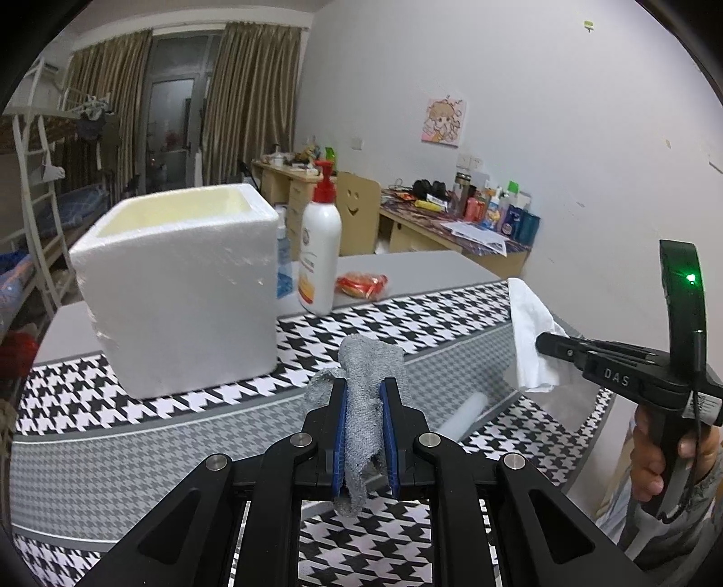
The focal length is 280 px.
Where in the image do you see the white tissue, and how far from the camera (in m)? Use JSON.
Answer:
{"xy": [530, 333], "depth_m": 0.218}

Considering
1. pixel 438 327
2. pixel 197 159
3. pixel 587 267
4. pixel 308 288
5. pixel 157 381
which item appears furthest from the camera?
pixel 197 159

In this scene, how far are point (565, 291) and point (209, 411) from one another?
1318mm

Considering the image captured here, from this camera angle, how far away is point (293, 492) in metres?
0.060

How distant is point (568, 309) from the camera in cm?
100.3

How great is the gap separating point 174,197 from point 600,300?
137.3 cm

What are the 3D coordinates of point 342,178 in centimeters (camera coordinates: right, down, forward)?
(-10.3, -65.5, 122.2)

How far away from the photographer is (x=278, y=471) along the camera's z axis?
6.5 centimetres

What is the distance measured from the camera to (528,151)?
0.969 m

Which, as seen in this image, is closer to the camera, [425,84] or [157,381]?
[157,381]

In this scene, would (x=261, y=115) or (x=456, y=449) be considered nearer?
(x=456, y=449)

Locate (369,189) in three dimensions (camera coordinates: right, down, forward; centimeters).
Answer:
(2.4, -51.6, 107.3)

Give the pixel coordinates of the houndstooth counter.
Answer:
[135,434]

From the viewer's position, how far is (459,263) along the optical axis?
65.2 cm

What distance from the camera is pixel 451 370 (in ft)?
1.057

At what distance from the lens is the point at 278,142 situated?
301.6 cm

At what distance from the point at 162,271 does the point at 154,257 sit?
0.013 metres

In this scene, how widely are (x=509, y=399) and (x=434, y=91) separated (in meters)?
1.795

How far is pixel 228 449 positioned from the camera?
0.193 metres
